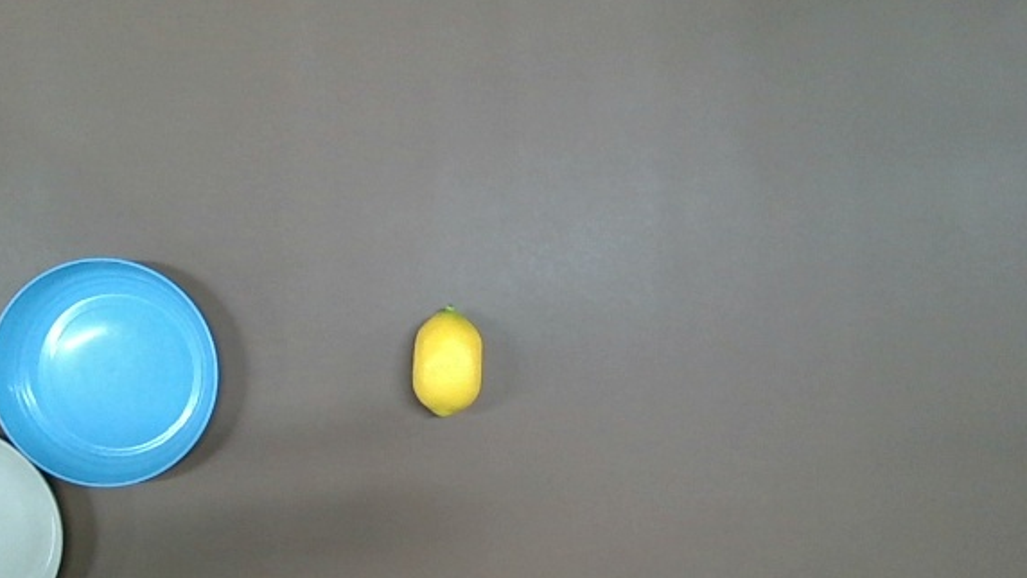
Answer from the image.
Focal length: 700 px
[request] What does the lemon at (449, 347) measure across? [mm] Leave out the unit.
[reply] 55
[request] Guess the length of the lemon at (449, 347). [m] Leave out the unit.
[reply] 0.090
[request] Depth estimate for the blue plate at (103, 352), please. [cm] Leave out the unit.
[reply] 60.9
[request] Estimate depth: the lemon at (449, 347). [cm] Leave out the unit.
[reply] 56.1
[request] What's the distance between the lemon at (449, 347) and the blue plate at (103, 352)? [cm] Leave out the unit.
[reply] 31.0
